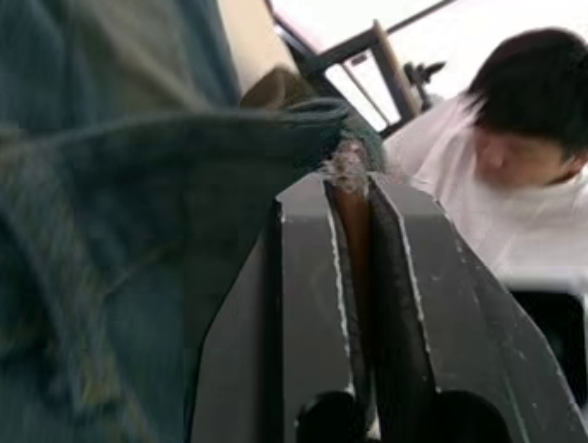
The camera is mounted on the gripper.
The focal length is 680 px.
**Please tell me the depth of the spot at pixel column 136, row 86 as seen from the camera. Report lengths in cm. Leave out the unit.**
27.3

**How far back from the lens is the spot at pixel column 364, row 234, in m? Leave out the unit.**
0.088

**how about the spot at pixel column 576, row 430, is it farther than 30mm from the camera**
yes

